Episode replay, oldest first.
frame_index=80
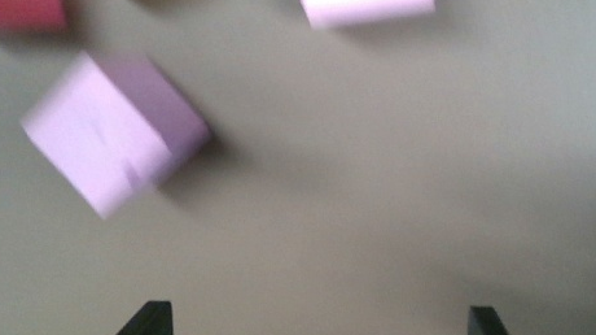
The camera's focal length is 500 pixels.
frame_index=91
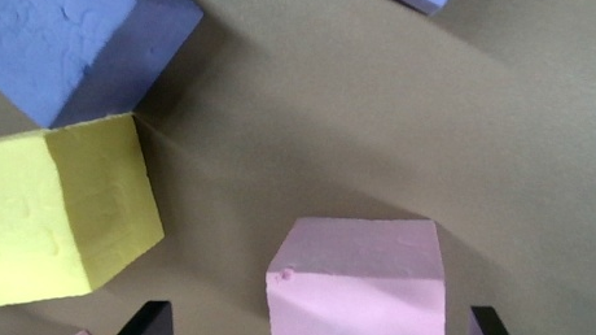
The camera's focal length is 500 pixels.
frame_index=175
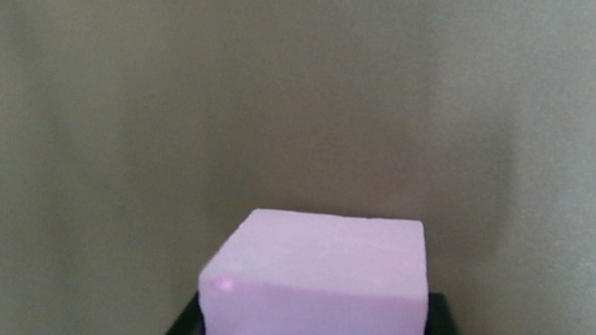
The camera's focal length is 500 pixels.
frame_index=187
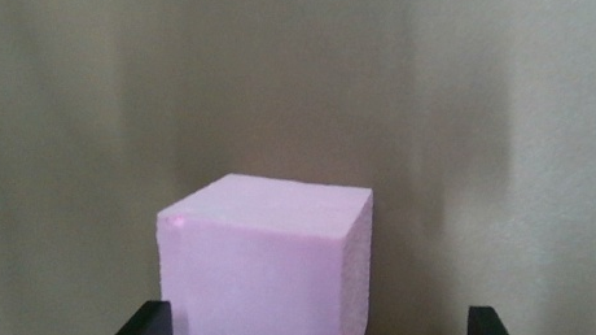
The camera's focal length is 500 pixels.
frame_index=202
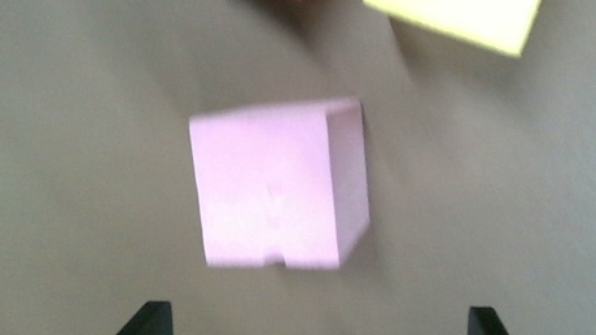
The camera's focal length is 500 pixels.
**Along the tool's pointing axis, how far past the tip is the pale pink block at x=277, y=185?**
40 mm

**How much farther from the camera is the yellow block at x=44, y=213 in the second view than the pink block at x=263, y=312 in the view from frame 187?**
30 mm

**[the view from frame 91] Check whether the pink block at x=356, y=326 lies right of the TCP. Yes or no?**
yes

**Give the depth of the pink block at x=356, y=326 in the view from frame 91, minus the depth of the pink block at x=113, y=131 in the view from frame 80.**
-98 mm

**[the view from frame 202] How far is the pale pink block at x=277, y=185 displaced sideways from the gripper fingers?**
left by 19 mm

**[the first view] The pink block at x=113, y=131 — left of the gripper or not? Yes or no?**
yes

